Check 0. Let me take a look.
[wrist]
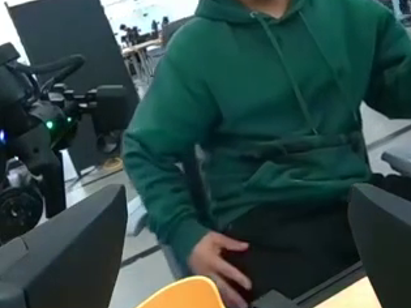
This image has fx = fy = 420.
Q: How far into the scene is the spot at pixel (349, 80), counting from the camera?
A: 62.7 cm
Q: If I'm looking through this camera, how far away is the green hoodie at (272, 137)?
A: 62.8 cm
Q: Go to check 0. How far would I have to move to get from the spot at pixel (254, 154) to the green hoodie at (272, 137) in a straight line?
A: 3.6 cm
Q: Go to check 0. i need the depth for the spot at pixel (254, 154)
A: 63.3 cm
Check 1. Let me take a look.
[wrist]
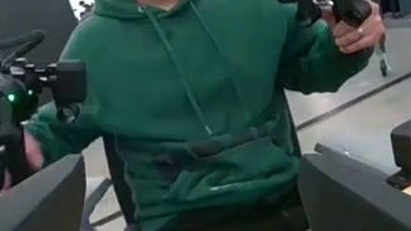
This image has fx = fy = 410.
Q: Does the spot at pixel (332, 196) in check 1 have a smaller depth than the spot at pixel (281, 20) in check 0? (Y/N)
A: Y
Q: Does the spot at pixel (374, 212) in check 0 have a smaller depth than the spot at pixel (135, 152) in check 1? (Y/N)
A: Y
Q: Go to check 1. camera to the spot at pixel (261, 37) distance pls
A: 63.7 cm
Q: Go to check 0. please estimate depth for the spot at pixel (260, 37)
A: 60.9 cm
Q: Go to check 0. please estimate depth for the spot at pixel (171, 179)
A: 63.5 cm
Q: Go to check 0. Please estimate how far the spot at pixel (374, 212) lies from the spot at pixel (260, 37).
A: 55.0 cm
